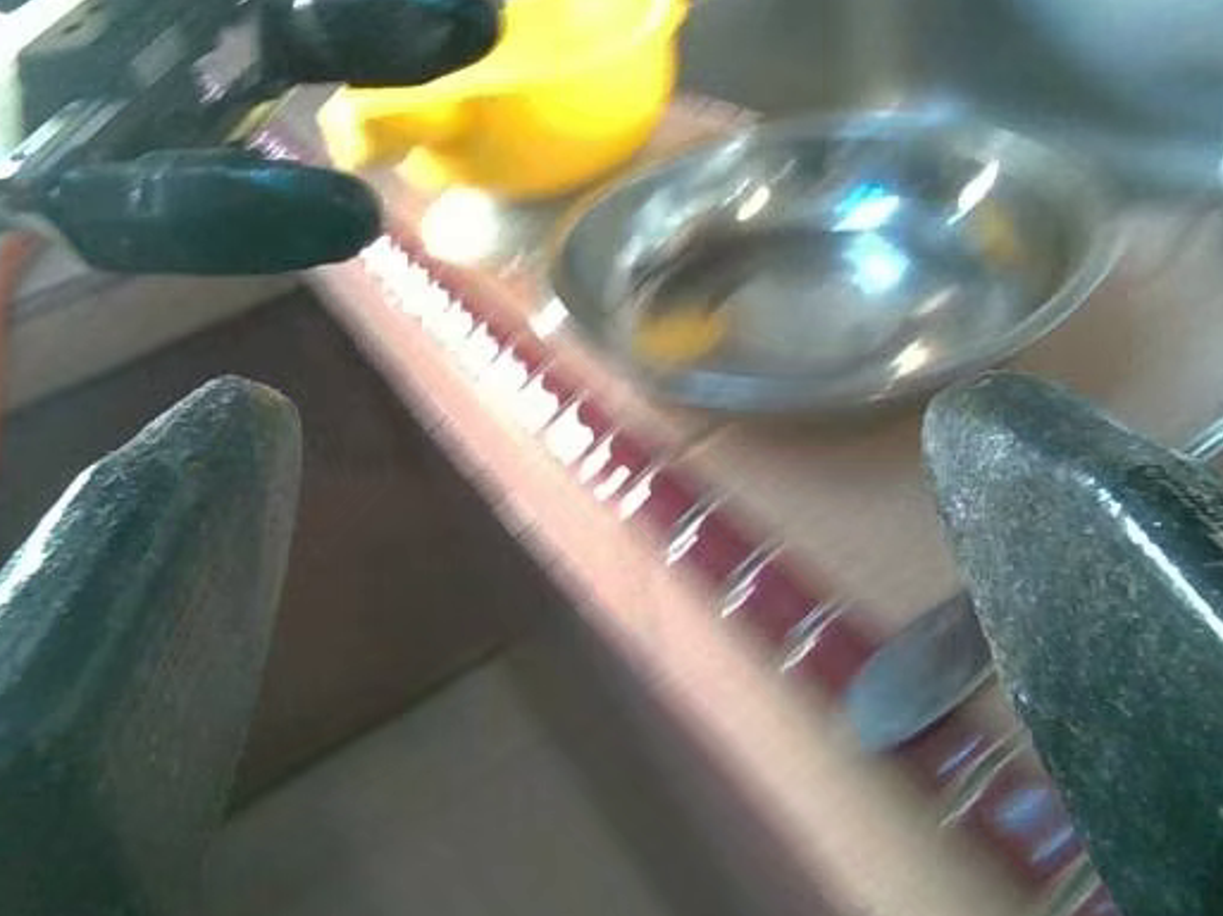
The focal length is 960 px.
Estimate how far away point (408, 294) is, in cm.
36.0
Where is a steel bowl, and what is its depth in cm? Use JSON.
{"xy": [849, 263], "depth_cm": 29.0}
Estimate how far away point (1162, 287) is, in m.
0.259
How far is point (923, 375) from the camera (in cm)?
21.1
